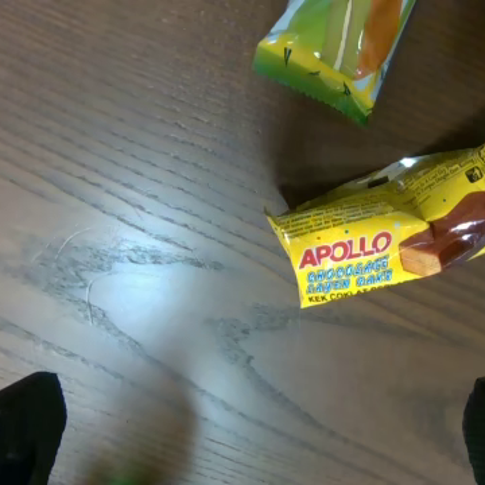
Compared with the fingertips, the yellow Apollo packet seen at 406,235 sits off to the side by six centimetres right.
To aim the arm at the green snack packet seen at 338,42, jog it three centimetres right and seven centimetres up.
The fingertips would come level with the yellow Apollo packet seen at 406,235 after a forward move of nine centimetres.
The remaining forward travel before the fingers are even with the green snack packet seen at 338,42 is eleven centimetres.
